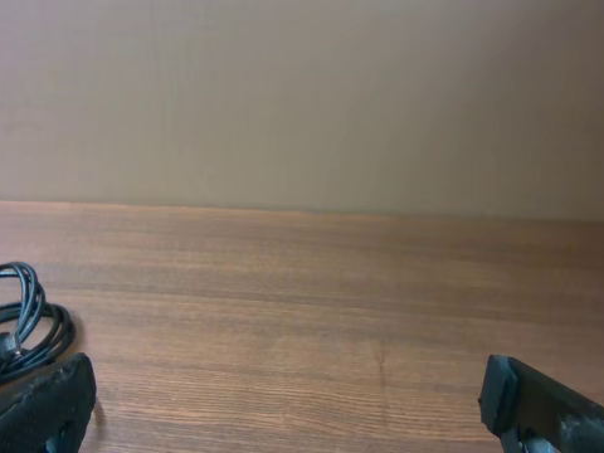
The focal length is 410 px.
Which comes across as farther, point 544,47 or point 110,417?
point 544,47

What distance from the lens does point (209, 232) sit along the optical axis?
56.5cm

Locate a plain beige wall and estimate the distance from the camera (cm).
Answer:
[300, 102], 57.1 cm

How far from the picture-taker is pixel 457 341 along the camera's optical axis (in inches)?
14.97

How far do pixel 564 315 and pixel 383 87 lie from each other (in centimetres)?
35.1

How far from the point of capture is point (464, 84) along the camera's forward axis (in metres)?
0.554

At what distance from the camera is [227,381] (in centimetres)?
32.8

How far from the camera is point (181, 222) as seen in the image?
0.591m

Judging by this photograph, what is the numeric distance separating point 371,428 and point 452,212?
0.426m

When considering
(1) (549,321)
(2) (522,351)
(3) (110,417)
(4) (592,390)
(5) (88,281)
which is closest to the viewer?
(3) (110,417)

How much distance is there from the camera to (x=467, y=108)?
1.863 feet

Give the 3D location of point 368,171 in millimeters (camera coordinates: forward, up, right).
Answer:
(615, 82, 99)

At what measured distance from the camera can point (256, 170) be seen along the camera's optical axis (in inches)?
24.36

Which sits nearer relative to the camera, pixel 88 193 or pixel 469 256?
pixel 469 256

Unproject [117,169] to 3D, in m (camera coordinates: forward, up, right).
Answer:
(0.624, 0.089, -0.285)

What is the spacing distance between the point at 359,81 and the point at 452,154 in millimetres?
174

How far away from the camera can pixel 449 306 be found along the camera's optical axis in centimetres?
42.8

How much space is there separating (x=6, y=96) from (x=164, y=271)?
37.6 centimetres
